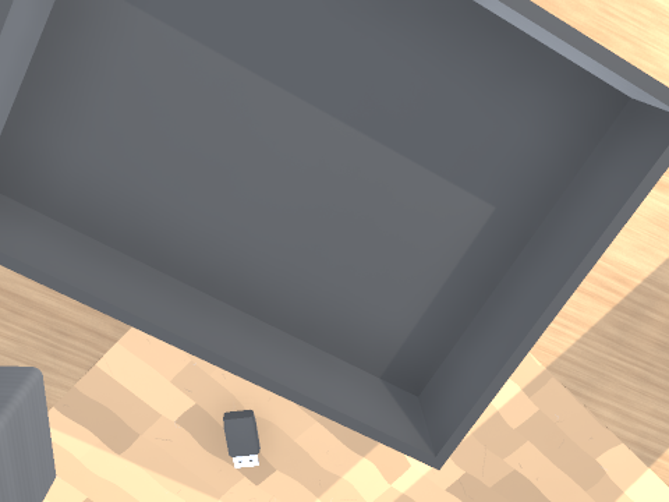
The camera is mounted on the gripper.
**The plug at column 241, row 438 — depth? Give it in inches.**
16 in

**Tell me how far it is between the bin at column 308, row 186 and the plug at column 241, row 438. Give it in inches.**
6 in

**Which one is less deep in the scene, the bin at column 308, row 186 or point column 634, row 427?**
The bin at column 308, row 186

